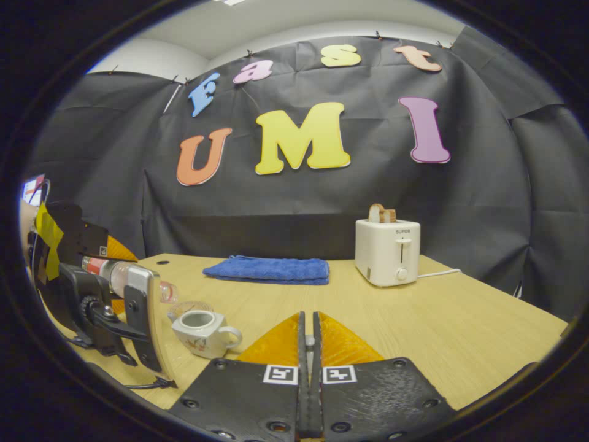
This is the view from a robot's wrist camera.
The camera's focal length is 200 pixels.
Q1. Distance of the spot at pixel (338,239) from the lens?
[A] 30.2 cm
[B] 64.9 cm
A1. [B] 64.9 cm

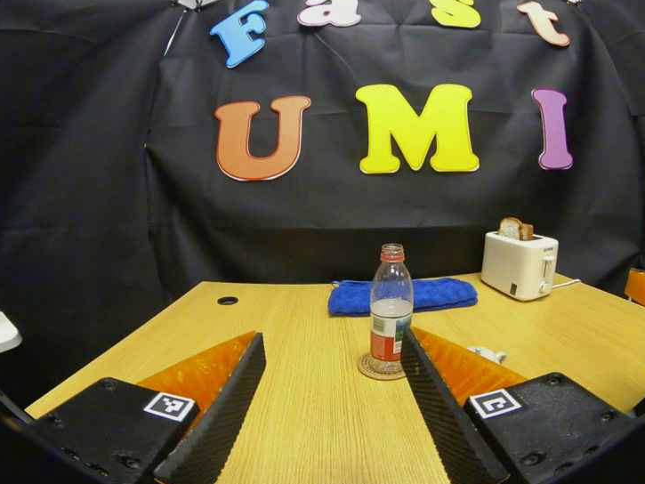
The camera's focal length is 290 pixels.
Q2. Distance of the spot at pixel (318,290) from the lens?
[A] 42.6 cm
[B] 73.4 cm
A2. [B] 73.4 cm

